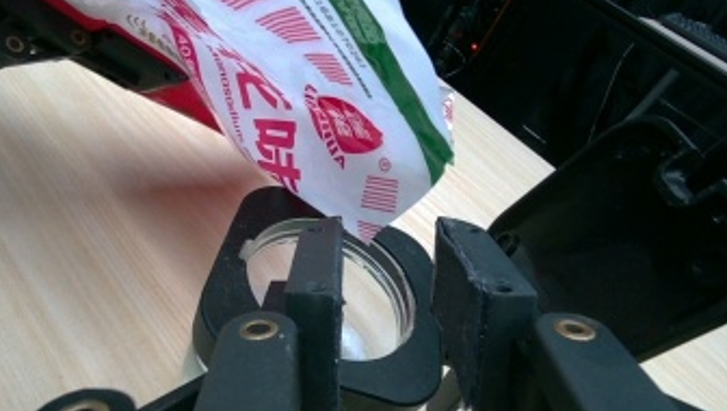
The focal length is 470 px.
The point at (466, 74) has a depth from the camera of 199.9 cm.
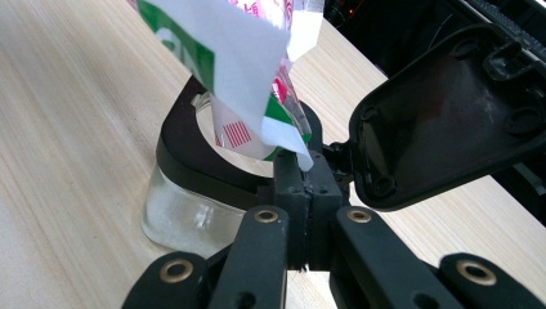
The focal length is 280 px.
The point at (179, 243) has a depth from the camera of 16.3 cm.
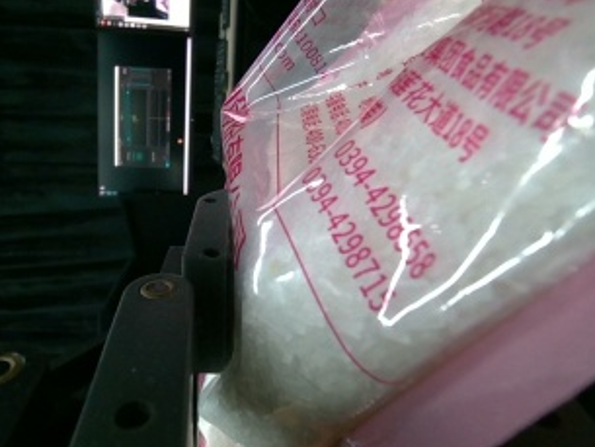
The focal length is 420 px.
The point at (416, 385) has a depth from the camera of 6.7 cm.
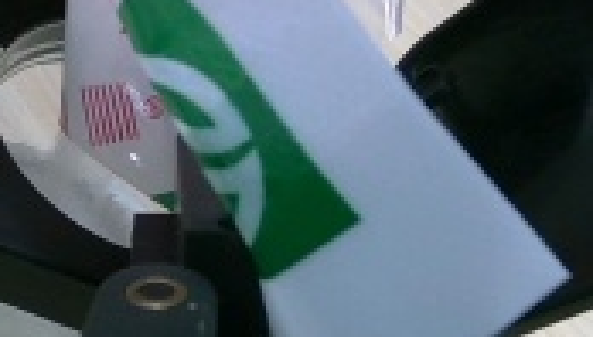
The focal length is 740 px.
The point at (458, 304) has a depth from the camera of 7.0 cm.
